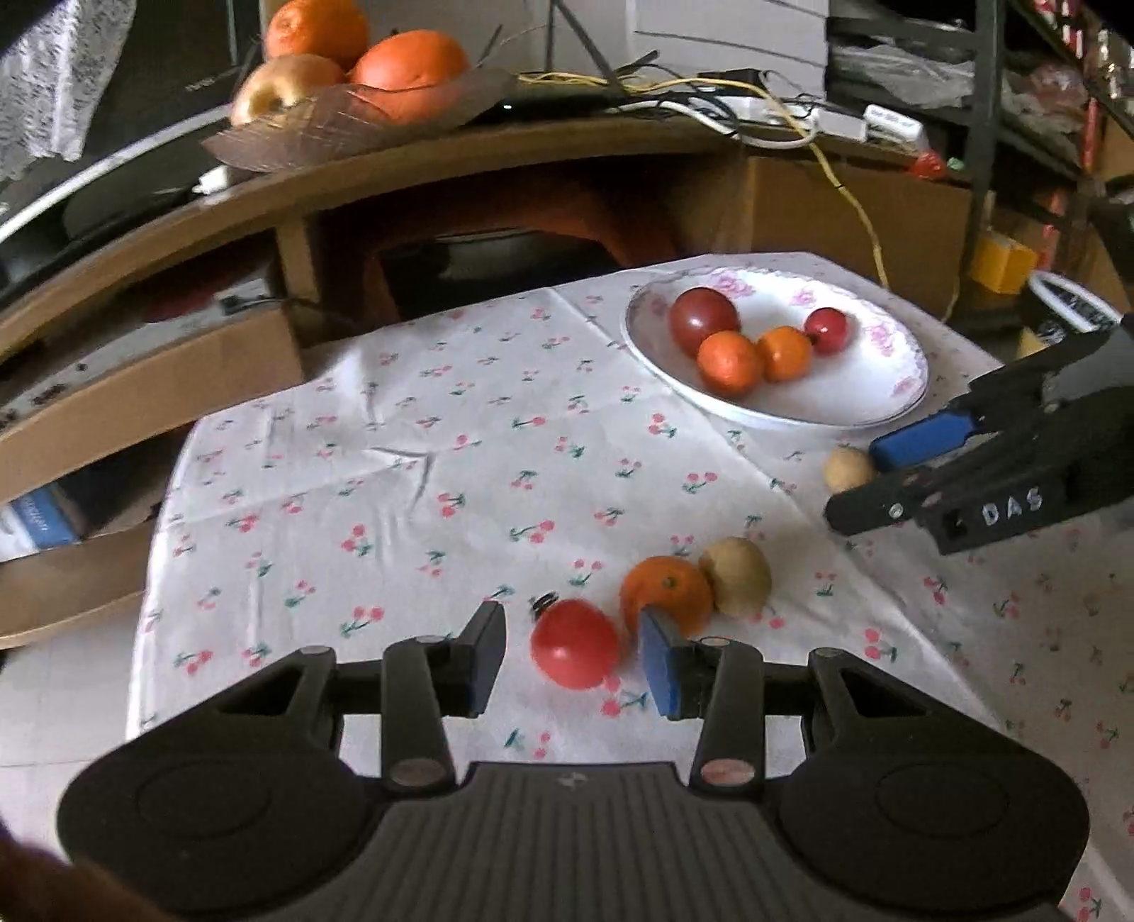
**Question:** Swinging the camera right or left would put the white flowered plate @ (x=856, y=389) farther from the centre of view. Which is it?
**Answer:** Left

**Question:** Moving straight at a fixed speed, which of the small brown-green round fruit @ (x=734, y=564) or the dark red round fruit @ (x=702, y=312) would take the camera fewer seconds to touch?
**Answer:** The small brown-green round fruit

